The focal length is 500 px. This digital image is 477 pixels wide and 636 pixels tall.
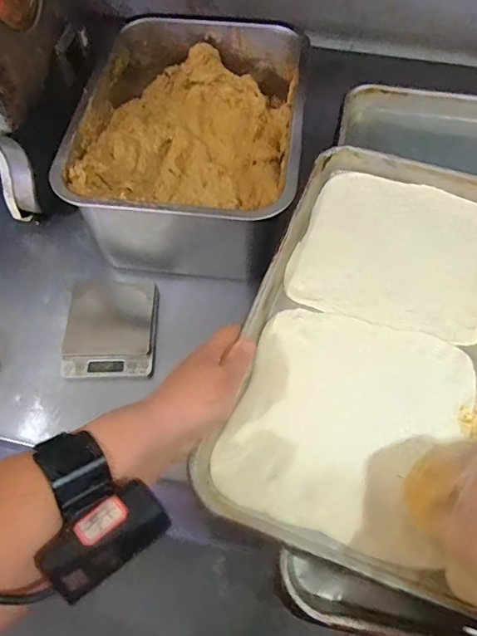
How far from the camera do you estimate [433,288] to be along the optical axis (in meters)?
0.481

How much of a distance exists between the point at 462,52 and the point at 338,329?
72.8 centimetres

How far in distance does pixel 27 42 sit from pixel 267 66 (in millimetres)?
331

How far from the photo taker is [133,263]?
0.649 metres

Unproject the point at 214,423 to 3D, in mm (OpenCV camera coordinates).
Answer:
(-17, 77, 367)

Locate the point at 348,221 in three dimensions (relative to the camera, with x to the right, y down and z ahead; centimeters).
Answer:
(11.5, -10.1, 52.3)

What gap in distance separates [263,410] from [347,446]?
0.246 ft

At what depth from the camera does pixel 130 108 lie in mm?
684

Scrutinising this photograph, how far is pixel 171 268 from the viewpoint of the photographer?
651 millimetres

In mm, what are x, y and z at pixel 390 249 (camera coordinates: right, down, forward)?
(153, -69, 505)

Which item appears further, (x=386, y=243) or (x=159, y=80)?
(x=159, y=80)

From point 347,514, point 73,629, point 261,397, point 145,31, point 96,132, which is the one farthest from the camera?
point 73,629

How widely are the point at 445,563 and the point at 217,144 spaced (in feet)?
1.774

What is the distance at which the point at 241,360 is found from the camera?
40.6 cm

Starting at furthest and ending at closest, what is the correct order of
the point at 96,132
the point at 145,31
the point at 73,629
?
the point at 73,629 → the point at 145,31 → the point at 96,132

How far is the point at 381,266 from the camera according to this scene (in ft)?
1.626

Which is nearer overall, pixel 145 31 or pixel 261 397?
pixel 261 397

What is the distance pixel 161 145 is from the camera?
2.103 feet

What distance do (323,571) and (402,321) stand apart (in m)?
0.225

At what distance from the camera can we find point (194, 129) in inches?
26.23

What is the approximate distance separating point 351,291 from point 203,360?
0.582 ft

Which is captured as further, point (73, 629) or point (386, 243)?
point (73, 629)

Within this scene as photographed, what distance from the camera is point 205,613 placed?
3.755 ft
